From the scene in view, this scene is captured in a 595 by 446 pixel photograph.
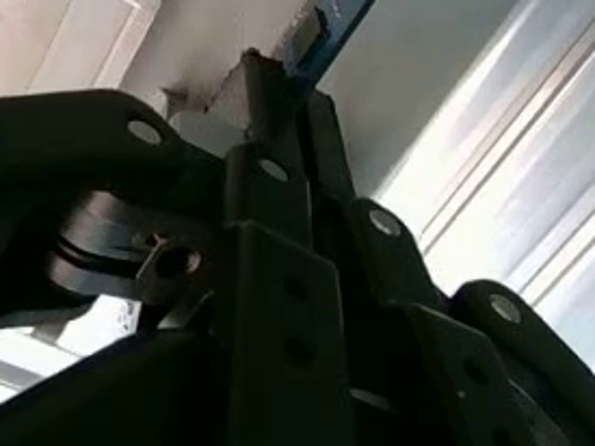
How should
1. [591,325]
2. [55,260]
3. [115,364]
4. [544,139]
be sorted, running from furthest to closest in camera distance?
[591,325]
[544,139]
[55,260]
[115,364]

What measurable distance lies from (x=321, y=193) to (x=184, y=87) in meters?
0.082

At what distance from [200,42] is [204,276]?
105 mm

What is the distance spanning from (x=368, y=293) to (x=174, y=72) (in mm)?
107

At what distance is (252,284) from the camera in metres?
0.092

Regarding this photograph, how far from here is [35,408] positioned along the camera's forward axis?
0.074 metres

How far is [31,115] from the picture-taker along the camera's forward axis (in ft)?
0.349

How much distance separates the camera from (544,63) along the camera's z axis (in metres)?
0.215

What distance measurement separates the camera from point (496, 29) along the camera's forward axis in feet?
0.675

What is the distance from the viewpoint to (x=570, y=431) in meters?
0.113

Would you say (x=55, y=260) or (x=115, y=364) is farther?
(x=55, y=260)

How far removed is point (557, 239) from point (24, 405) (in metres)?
0.197

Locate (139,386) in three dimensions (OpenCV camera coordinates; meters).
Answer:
(-0.015, 0.015, 0.081)

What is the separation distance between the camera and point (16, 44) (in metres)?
0.196

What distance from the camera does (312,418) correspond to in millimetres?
79

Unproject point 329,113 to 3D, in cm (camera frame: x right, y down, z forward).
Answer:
(0.6, -2.0, 15.5)

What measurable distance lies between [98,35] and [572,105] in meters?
0.119

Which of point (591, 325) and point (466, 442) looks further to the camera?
point (591, 325)

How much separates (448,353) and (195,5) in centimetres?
12.2

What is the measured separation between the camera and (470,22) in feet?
0.669

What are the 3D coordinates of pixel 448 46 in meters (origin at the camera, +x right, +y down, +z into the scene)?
(0.036, -0.042, 0.207)

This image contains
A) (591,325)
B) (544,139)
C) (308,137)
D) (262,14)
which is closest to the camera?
(308,137)
